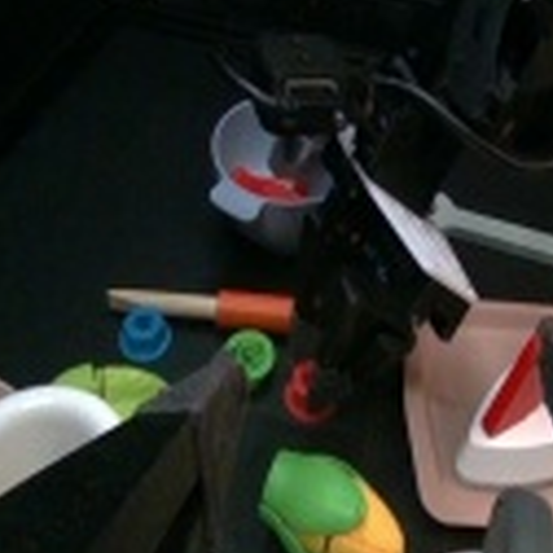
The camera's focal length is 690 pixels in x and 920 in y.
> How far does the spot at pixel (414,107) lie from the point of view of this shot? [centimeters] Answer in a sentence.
The z-distance from the camera to the spot at pixel (414,107) is 37.8 cm.
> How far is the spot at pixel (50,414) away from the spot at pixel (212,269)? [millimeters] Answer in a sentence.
The direct distance between the spot at pixel (50,414) and the spot at pixel (212,269) works out to 294 mm.
